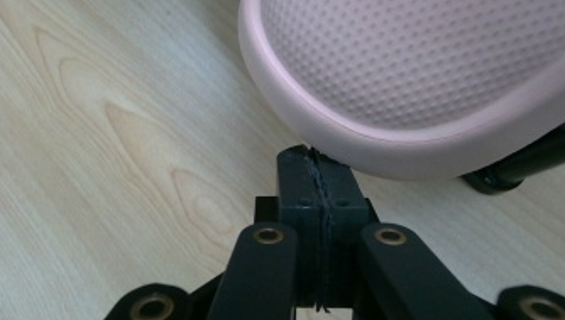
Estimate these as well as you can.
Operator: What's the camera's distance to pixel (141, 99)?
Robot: Close to 20.6 cm.
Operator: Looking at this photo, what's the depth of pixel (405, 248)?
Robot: That's 7.1 cm.
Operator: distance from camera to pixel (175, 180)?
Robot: Pixel (175, 180) sits about 19.3 cm away.
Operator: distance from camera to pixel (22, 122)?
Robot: That's 20.2 cm.
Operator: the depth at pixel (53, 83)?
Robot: About 20.9 cm from the camera.
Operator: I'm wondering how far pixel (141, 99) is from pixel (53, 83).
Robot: I get 5.4 cm.
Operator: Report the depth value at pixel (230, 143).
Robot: About 19.9 cm.
